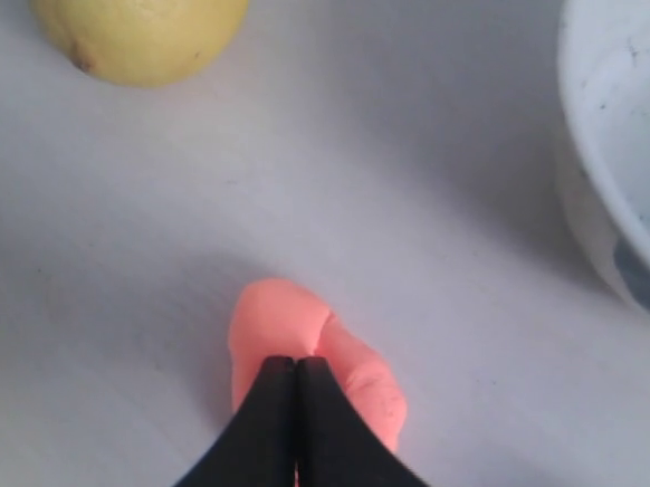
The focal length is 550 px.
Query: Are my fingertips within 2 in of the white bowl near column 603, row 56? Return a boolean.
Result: False
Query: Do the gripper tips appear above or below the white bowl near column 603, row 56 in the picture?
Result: Below
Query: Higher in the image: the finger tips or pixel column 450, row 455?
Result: The finger tips
